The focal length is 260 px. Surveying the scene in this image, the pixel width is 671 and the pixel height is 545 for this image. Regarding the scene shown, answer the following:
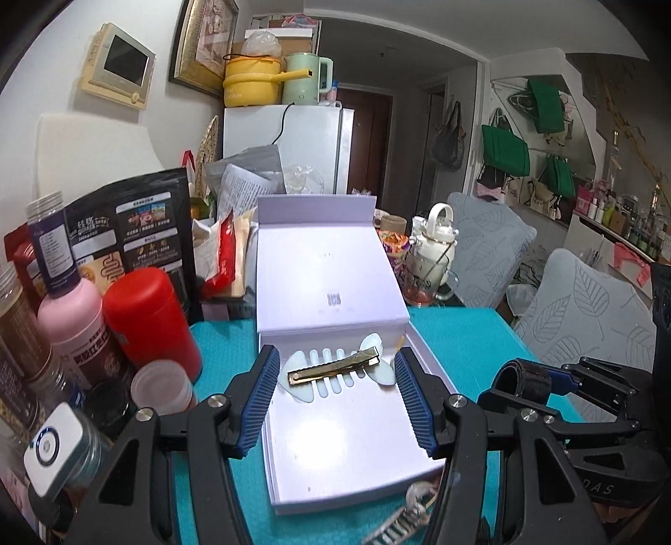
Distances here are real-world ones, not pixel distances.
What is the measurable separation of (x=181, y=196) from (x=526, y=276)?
211.4 cm

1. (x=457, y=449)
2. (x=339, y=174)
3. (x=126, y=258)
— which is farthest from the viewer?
(x=339, y=174)

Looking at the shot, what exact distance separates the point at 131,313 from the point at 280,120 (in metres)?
0.880

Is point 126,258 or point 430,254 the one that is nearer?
point 126,258

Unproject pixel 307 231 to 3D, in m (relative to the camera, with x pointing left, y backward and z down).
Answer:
(0.047, -0.460, -0.095)

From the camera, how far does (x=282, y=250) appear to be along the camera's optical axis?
42.1 cm

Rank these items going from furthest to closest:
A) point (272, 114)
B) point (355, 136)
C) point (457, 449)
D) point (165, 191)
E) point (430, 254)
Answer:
point (355, 136) → point (272, 114) → point (430, 254) → point (165, 191) → point (457, 449)

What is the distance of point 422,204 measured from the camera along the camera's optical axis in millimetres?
2860

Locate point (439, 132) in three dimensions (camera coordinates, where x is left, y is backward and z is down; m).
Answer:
(-0.947, -1.885, -1.356)

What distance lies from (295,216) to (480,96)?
1926 mm

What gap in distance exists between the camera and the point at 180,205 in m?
0.313

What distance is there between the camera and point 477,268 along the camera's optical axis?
74.8cm

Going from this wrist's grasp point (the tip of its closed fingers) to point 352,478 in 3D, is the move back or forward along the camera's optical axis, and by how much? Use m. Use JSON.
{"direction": "forward", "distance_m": 0.088}

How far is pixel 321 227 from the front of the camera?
47.1 centimetres

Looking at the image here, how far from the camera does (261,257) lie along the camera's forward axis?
406mm

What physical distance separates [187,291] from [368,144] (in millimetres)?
3780

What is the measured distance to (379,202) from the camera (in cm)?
377.2

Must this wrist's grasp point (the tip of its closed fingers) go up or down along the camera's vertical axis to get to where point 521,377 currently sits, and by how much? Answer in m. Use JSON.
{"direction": "down", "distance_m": 0.019}

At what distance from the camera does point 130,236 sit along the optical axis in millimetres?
266

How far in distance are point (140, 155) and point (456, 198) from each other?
3.391 ft

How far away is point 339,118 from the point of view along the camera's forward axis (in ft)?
2.777

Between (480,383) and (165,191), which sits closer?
(165,191)

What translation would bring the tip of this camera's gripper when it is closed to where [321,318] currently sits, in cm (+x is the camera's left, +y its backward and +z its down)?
(1.7, -22.3, 1.3)

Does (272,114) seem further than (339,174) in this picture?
No

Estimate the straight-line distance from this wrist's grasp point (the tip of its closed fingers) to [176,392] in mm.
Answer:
146

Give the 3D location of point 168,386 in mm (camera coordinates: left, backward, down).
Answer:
(140, -173, 87)

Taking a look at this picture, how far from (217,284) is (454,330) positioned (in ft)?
1.377
